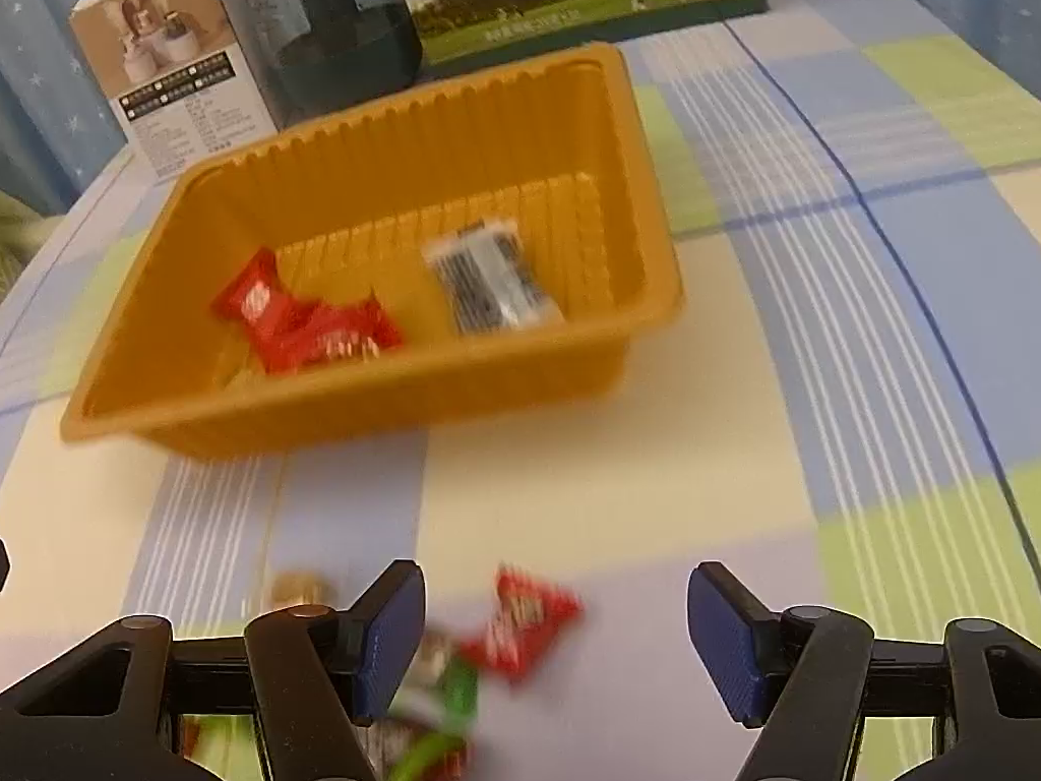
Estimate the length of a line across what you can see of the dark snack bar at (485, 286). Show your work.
Physical span ≈ 3.9 cm
Edges: (450, 304), (526, 267)
Span in the image = √((526 − 450)² + (304 − 267)²) = 85 px
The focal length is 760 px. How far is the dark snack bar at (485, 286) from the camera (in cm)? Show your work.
Depth = focal length × physical span ÷ span in the image = 760 × 3.9 ÷ 85 = 34.9 cm
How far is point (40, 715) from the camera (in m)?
0.064
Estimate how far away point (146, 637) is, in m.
0.082
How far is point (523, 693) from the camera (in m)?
0.239
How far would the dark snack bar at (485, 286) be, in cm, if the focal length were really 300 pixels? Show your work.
Depth = focal length × physical span ÷ span in the image = 300 × 3.9 ÷ 85 = 13.8 cm
